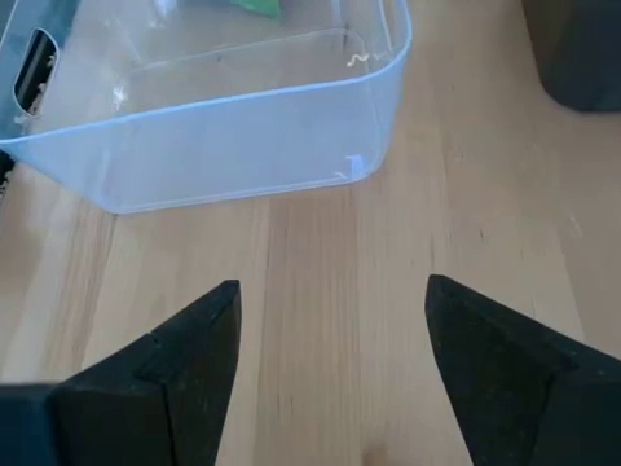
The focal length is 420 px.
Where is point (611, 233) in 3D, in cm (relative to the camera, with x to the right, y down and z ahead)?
(13.8, 0.0, 19.8)

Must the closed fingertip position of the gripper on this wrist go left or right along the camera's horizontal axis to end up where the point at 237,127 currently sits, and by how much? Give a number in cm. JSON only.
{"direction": "left", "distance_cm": 3.6}

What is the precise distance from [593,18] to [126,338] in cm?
26.7

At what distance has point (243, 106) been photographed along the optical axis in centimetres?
16.8

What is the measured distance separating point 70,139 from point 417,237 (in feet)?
0.55

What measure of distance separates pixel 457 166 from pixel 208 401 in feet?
0.62

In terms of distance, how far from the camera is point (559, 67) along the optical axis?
219mm

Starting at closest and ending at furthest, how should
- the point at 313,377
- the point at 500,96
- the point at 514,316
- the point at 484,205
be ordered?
the point at 514,316 → the point at 313,377 → the point at 484,205 → the point at 500,96

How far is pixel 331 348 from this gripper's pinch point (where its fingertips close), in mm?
91

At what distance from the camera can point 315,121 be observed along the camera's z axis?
0.590ft

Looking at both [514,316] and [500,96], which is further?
[500,96]

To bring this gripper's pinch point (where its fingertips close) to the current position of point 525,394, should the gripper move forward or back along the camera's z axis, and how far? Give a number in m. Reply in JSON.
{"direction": "back", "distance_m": 0.041}

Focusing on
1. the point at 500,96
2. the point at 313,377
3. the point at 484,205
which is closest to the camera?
the point at 313,377

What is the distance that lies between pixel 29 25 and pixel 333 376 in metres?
0.24

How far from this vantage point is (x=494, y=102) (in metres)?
0.24

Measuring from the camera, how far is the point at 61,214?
9.98 inches

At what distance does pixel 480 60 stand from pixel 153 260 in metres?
0.22

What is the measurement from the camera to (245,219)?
23.1cm

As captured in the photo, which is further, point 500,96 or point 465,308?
point 500,96

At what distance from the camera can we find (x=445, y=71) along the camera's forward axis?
0.833ft

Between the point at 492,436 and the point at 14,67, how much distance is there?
255mm

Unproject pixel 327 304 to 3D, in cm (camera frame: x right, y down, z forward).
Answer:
(0.8, 3.5, 20.3)

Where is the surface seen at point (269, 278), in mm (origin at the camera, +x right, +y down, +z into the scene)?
(-21, 23, 213)

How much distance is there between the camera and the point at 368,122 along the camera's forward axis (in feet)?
0.61

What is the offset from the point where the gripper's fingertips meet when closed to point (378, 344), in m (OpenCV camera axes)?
(0.026, 0.032, 0.082)

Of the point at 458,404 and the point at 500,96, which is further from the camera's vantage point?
the point at 500,96

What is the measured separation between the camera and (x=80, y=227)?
0.25 metres
